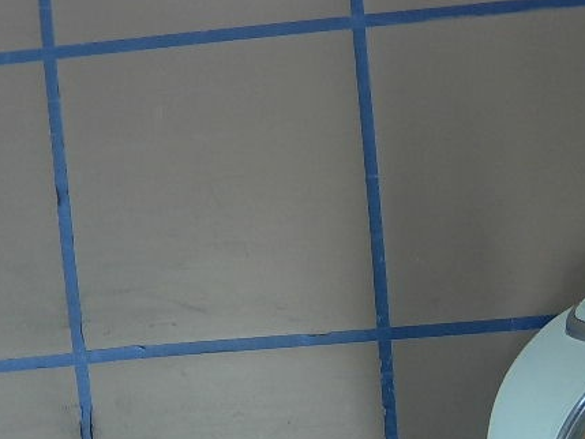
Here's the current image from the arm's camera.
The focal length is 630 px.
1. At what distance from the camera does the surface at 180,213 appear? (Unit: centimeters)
49.4cm
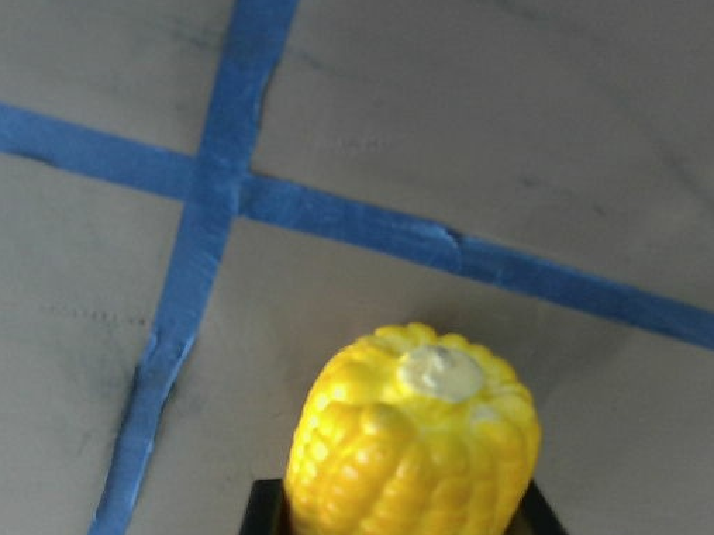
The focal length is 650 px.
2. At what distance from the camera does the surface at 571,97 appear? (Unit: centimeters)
12.7cm
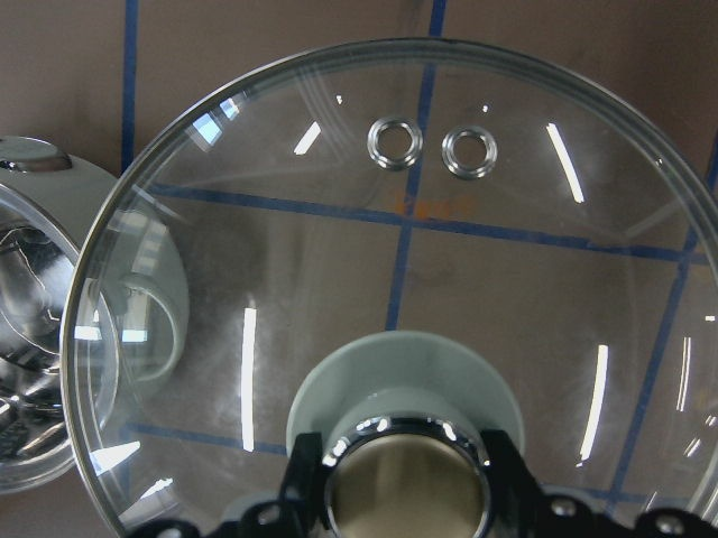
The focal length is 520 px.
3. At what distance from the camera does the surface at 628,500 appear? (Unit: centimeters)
49.6cm
